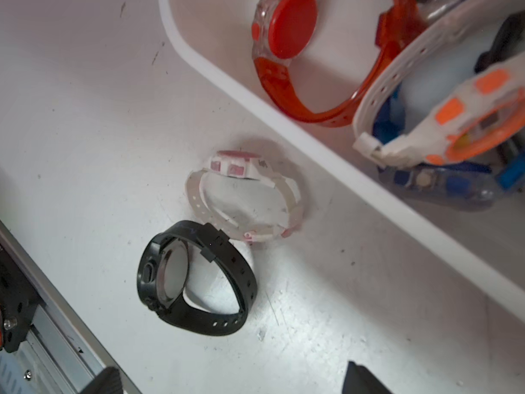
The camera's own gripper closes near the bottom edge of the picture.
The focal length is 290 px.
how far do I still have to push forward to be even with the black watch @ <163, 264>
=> Close to 3.0 in.
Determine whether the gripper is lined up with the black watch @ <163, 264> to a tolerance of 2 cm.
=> Nope
